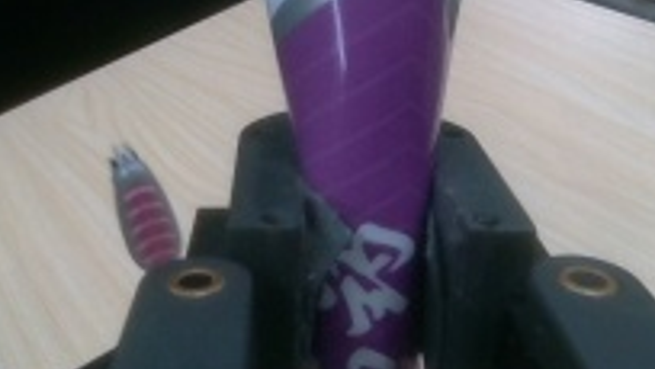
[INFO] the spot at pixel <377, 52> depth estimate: 0.08 metres
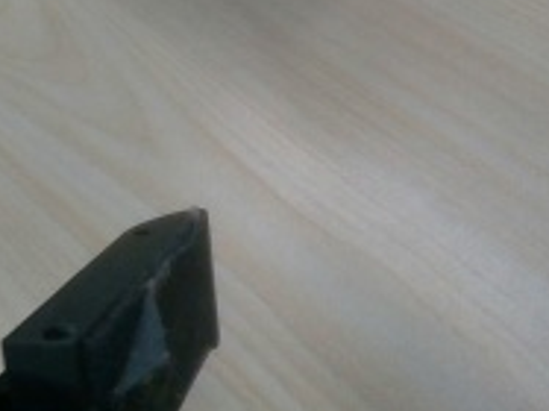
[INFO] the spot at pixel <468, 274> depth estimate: 0.13 metres
